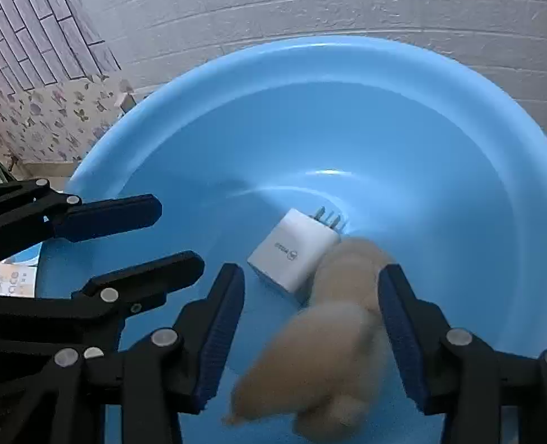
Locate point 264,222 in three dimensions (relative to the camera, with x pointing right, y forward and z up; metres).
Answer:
(-0.006, 0.241, 0.000)

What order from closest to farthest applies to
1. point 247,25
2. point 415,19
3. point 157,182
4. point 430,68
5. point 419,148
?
point 430,68
point 419,148
point 157,182
point 415,19
point 247,25

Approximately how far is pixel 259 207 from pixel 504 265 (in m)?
0.167

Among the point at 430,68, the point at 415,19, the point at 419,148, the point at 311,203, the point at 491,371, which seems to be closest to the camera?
the point at 491,371

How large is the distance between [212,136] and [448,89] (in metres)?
0.154

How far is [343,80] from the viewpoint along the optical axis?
203mm

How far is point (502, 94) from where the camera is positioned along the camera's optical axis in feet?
0.441

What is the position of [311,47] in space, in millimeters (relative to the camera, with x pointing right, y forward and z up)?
(23, 200, 111)

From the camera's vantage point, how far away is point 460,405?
5.6cm

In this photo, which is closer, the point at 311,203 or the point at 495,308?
the point at 495,308

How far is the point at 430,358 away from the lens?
0.073 metres

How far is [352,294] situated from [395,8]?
0.524m

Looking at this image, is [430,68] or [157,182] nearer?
[430,68]

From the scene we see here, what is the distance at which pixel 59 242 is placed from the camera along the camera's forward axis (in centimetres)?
16.1

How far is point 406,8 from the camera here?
459 mm

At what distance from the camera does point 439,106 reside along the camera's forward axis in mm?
169

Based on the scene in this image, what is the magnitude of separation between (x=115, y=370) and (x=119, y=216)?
0.338ft

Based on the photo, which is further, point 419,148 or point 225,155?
point 225,155

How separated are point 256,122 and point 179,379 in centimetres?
18.7

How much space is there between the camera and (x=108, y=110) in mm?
886

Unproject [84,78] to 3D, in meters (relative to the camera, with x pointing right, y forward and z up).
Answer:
(-0.536, 0.791, 0.376)

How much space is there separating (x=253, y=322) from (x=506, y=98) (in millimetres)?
187

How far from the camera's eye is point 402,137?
0.197 metres
